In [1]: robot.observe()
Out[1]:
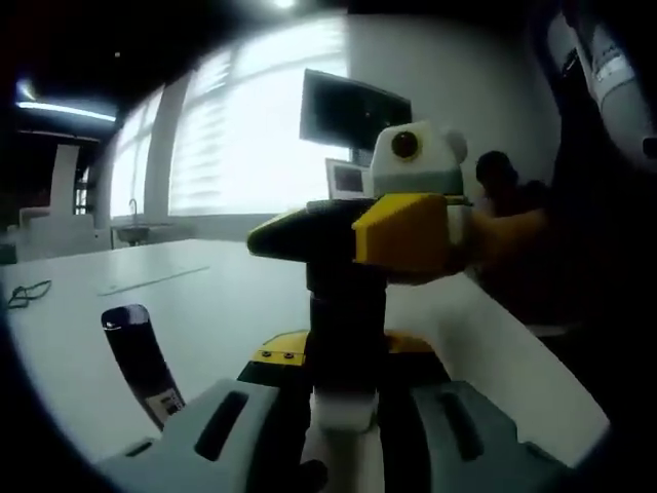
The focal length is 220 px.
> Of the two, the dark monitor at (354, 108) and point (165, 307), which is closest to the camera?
point (165, 307)
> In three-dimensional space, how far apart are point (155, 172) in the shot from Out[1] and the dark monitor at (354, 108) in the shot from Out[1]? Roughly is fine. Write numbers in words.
two hundred twenty-four centimetres
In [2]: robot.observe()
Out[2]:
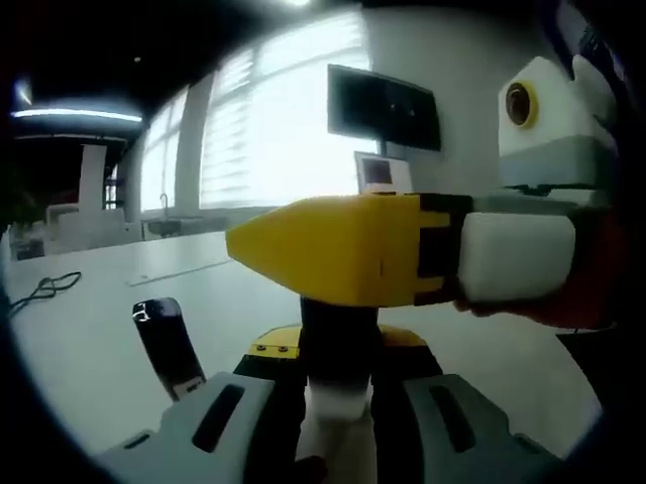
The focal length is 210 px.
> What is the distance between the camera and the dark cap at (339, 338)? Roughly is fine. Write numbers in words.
eight centimetres
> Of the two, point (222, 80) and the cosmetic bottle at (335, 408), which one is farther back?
point (222, 80)
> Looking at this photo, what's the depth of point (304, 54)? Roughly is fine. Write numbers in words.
one hundred thirty-seven centimetres
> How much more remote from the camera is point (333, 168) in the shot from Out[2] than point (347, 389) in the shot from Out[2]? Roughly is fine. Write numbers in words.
one hundred twenty-six centimetres
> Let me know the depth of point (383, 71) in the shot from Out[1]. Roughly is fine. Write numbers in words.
one hundred fifteen centimetres
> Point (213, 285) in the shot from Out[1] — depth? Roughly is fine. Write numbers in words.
thirty-four centimetres
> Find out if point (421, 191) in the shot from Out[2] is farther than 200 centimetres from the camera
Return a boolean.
false
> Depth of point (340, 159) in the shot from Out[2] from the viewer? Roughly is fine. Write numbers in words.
one hundred thirty-two centimetres
